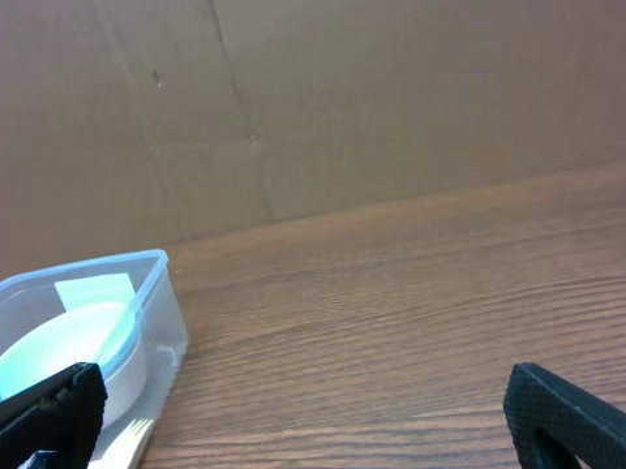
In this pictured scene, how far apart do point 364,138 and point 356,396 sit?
0.37 metres

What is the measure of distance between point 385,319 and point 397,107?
1.002 feet

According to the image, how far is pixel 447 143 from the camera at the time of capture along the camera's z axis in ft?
1.93

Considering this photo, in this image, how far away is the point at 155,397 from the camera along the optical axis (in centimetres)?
35.4

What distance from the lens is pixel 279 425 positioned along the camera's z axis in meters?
0.31

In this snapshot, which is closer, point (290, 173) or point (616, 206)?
point (616, 206)

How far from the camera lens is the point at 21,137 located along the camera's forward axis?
58.8cm

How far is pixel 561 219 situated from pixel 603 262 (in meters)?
0.09

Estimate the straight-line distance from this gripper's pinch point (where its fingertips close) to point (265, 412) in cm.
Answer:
25.5

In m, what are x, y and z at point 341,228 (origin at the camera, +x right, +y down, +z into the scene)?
(0.038, -0.008, 0.579)

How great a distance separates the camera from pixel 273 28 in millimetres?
524

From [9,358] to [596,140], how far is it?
2.367 ft

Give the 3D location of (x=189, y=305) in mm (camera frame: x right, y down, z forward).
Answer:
(-143, 82, 487)

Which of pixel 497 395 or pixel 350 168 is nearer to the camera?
pixel 497 395

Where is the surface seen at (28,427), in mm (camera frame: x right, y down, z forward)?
(-48, 33, 69)

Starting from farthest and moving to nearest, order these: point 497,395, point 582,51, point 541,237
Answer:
point 582,51
point 541,237
point 497,395

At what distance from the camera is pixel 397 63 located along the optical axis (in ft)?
1.77

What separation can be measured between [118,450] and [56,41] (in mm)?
503

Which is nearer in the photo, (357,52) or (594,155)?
(357,52)

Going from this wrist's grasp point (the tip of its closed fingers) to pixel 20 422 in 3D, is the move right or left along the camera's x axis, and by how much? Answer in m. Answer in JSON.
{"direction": "left", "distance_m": 0.044}

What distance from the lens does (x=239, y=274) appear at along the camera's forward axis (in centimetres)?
52.8

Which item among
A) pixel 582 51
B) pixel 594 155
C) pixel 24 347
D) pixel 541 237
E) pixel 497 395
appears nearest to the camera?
pixel 497 395

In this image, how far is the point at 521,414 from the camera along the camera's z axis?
0.298ft

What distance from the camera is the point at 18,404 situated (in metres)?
0.07

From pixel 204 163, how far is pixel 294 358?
344 mm

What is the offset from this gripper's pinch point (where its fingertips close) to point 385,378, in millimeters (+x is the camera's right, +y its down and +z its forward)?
(60, 78, 237)

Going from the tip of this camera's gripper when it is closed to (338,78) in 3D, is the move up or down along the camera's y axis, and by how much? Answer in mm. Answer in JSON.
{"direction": "up", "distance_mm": 237}
